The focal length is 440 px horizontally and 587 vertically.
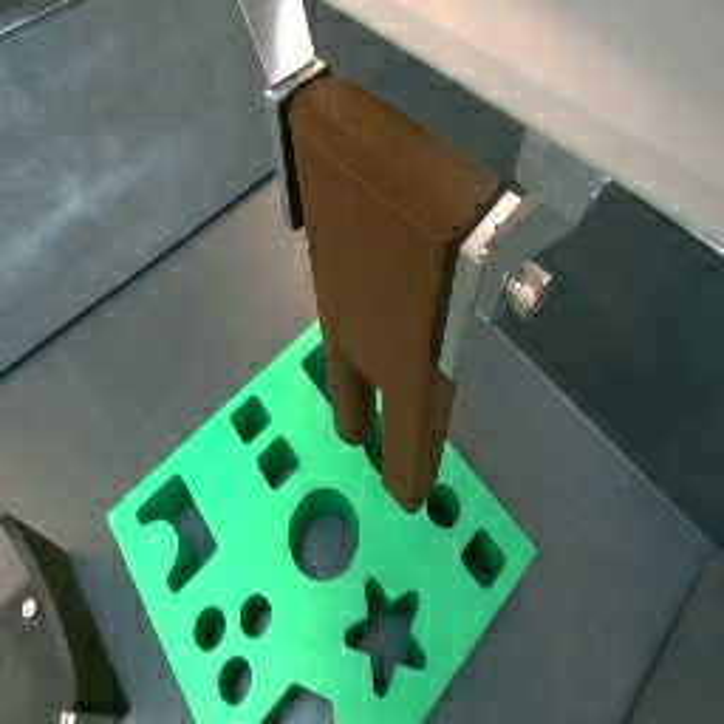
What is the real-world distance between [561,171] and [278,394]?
1.059 ft

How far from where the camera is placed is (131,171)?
1.661 feet

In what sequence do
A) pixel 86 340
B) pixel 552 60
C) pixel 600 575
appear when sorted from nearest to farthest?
pixel 552 60 < pixel 600 575 < pixel 86 340

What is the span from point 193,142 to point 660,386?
51.7 cm

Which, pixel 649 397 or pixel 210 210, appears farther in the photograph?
pixel 210 210

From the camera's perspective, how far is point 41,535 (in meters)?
0.352

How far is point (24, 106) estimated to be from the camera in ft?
1.521

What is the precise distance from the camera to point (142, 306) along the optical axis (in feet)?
1.607

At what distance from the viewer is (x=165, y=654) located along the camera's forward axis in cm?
35.0

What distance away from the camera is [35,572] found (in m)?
0.318

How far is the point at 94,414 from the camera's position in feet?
1.431

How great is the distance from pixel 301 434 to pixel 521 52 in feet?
1.052

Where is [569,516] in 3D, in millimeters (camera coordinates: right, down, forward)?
(193, 104, 392)

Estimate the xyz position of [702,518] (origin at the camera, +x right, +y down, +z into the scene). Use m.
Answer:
(0.302, 0.102, 0.378)

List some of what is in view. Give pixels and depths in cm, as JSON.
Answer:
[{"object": "board", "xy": [176, 453], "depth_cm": 36.5}]

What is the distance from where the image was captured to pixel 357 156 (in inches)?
4.79

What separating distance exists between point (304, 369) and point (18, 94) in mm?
379

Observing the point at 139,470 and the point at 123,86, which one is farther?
the point at 123,86
